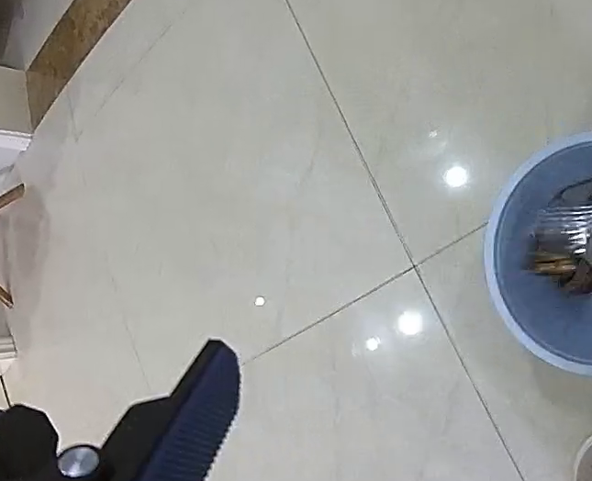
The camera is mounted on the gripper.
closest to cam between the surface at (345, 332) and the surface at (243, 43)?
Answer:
the surface at (345, 332)
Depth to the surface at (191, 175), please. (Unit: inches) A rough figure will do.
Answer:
48 in
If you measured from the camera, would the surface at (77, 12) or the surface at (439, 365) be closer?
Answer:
the surface at (439, 365)
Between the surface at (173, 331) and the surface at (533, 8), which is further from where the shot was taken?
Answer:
the surface at (173, 331)
